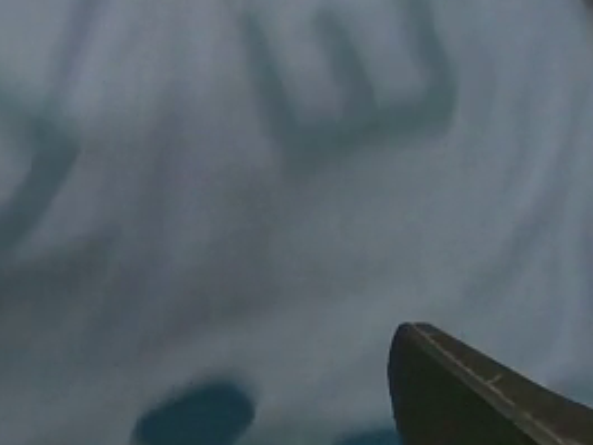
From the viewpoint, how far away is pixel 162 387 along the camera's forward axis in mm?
224

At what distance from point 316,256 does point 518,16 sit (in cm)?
8.4

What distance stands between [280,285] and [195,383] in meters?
0.034

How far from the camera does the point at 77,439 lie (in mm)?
218

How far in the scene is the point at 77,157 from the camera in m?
0.202

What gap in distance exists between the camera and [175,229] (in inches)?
8.42

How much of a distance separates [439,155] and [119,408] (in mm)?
106

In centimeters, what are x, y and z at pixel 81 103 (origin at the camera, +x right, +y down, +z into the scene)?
(-5.0, -2.8, 20.1)

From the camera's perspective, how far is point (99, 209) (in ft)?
0.676

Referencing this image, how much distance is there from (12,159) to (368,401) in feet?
0.395

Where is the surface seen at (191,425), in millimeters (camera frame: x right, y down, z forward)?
(-28, 54, 231)

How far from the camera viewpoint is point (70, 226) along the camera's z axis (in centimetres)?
20.4

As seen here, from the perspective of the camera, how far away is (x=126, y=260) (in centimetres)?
21.1

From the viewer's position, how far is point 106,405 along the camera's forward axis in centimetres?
21.9

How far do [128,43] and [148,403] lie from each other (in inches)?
3.60

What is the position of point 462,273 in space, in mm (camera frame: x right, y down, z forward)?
(44, 14, 245)

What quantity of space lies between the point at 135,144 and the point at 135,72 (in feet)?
0.056

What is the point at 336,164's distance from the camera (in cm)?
22.7
